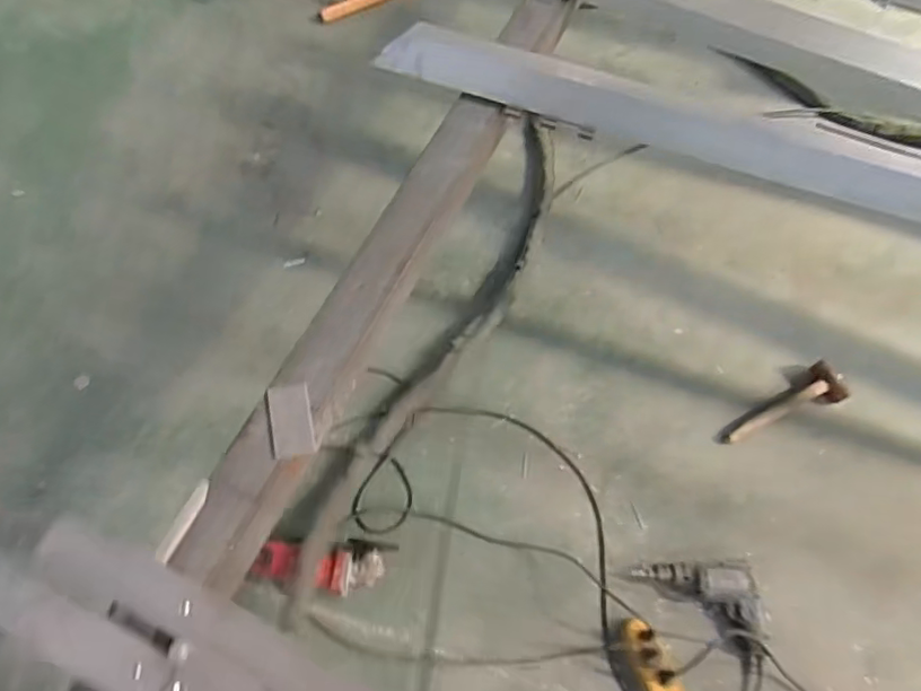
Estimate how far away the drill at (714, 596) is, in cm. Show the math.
Edge pixels: (628, 566), (751, 651)
Physical size across the view ~ 26.0 cm
Apparent size = sqrt((751 - 628)**2 + (651 - 566)**2) = 150 px
Focal length ~ 680 px
Depth = focal length * physical size / apparent size = 680 * 26.0 / 150 = 117.9 cm
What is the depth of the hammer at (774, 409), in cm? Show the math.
Edge pixels: (716, 440), (842, 376)
Physical size across the view ~ 28.2 cm
Apparent size = sqrt((842 - 716)**2 + (440 - 376)**2) = 141 px
Depth = focal length * physical size / apparent size = 680 * 28.2 / 141 = 136.0 cm
